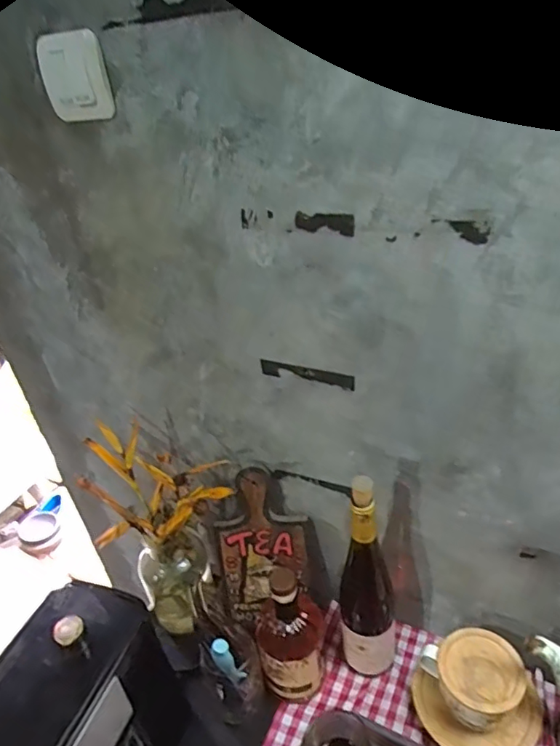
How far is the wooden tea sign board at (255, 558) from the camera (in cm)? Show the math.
Endpoints: (242, 469), (252, 629)
Physical size ≈ 23.9 cm
Size in the image = √((252 − 242)² + (629 − 469)²) = 160 px
Focal length ≈ 520 px
Depth = focal length × physical size ÷ size in the image = 520 × 23.9 ÷ 160 = 77.7 cm
